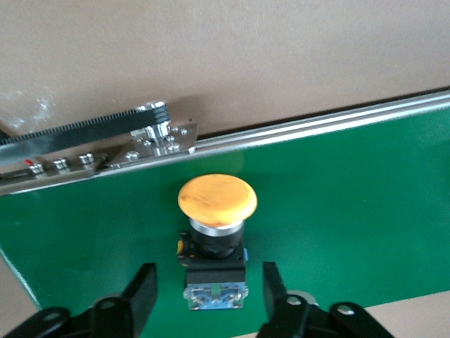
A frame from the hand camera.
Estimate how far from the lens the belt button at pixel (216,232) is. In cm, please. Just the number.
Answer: 14.1
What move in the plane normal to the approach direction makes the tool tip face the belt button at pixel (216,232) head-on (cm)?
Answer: 0.5 right / 3.3 up
